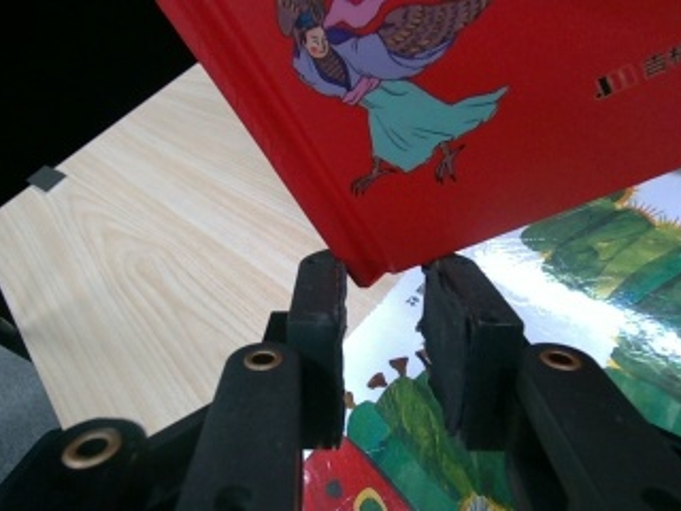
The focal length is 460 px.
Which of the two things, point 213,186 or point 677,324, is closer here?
point 677,324

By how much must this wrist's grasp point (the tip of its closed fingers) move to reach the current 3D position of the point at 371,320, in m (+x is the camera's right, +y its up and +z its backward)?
(0.002, -0.015, -0.051)

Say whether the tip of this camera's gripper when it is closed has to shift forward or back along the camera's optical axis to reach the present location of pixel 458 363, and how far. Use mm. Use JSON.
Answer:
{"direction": "back", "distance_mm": 31}

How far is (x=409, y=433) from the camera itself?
0.13 meters

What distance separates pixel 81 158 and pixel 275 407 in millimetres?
394

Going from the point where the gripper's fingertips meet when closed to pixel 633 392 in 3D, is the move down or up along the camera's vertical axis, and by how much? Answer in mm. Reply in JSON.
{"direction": "down", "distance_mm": 27}

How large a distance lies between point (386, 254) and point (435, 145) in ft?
0.08

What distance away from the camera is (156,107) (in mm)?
399

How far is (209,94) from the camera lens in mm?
377

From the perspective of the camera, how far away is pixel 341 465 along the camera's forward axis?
133mm

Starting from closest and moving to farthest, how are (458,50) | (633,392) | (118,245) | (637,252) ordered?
(458,50), (633,392), (637,252), (118,245)

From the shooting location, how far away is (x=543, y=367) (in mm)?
71

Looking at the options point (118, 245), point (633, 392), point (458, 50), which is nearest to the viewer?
point (458, 50)

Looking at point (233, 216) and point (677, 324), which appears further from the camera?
point (233, 216)

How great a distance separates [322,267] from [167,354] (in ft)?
0.44

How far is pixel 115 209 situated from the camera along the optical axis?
0.30 metres

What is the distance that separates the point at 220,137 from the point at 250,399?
0.29 m

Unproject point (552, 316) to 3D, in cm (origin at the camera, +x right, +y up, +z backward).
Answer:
(6.3, -1.8, -13.7)

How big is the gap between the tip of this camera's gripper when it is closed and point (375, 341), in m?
0.05

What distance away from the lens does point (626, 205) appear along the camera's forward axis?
152 millimetres

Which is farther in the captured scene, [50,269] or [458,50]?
[50,269]

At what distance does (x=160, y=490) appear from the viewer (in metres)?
0.06

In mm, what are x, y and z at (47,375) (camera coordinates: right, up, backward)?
(-139, -57, -218)

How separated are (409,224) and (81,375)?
0.19m

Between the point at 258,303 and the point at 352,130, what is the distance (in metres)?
0.13

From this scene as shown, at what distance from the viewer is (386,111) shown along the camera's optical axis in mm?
80

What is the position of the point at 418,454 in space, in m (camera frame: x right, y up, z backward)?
(0.021, -0.055, -0.127)
